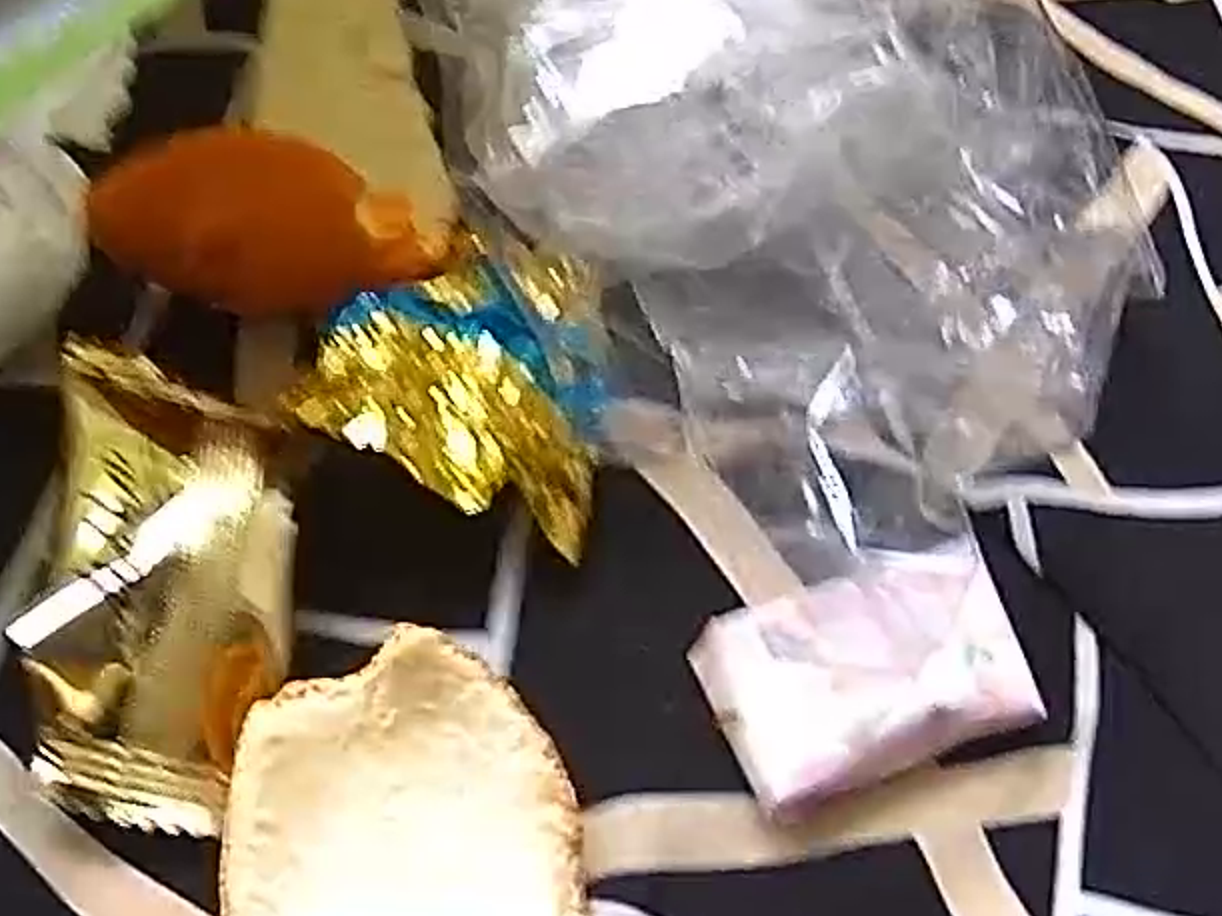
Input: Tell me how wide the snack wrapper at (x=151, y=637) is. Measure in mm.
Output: Something like 31 mm.
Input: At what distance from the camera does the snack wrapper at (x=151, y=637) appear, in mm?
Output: The camera is 181 mm from the snack wrapper at (x=151, y=637).
